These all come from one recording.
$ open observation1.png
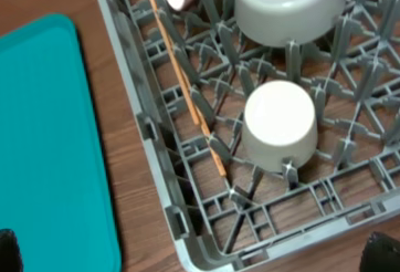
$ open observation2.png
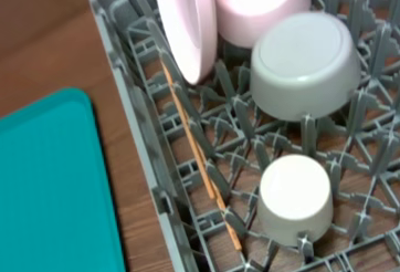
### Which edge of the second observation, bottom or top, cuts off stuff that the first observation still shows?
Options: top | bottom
bottom

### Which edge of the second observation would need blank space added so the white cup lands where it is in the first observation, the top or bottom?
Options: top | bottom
bottom

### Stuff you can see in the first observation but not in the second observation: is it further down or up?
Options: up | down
down

